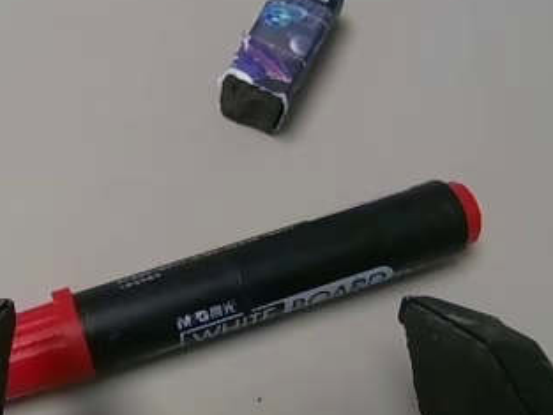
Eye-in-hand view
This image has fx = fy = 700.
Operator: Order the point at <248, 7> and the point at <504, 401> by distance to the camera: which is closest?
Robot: point at <504, 401>
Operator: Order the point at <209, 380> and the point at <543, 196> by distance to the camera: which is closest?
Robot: point at <209, 380>
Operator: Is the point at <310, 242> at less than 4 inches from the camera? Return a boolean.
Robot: False
